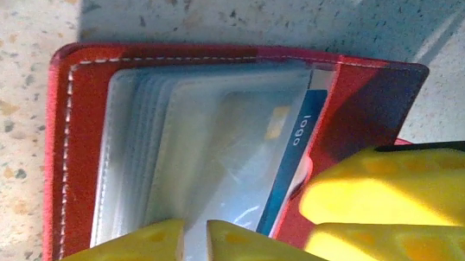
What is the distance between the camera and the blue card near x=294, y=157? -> about 12.1 cm
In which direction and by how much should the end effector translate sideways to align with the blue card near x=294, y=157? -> 3.6 cm to the right
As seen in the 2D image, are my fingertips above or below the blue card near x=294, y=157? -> below
